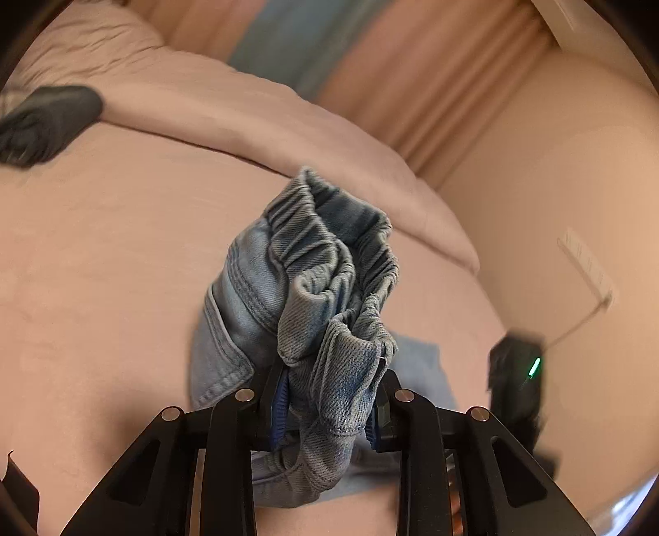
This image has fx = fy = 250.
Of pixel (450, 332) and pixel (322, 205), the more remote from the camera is pixel (450, 332).
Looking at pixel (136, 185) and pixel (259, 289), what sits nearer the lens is pixel (259, 289).
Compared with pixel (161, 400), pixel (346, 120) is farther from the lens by 34 inches.
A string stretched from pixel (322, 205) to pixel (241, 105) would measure 22 inches.
